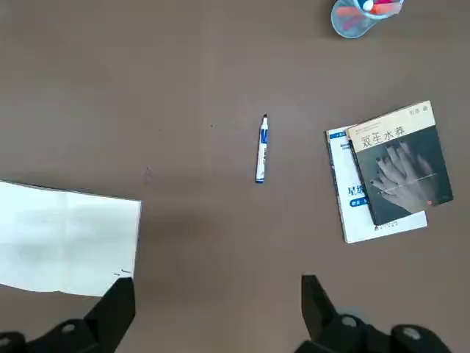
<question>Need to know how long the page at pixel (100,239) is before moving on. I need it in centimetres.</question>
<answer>20.7 centimeters.</answer>
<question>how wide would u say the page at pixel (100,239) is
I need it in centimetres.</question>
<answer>14.6 centimeters.</answer>
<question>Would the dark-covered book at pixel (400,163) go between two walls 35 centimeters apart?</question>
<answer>Yes.</answer>
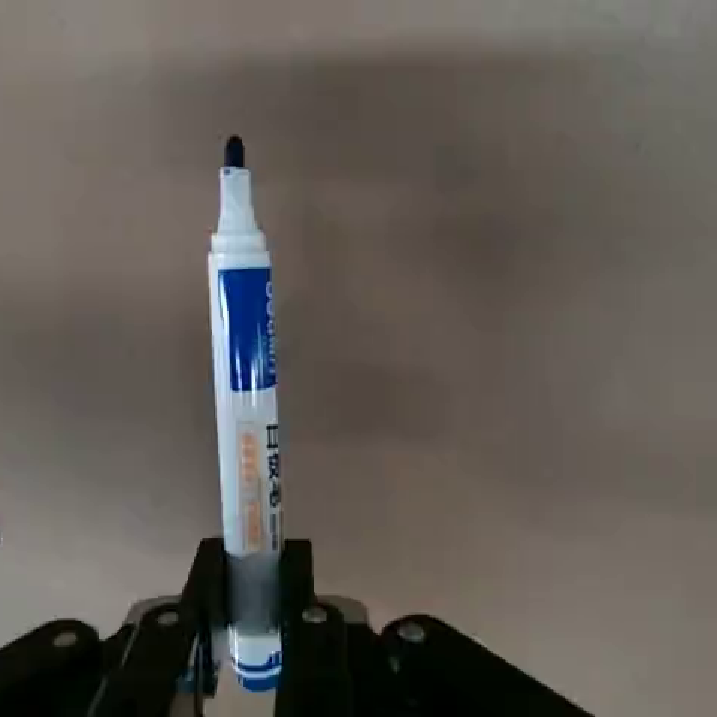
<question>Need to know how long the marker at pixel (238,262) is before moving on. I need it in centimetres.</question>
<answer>12.7 centimeters.</answer>
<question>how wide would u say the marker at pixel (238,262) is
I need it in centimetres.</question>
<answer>1.4 centimeters.</answer>
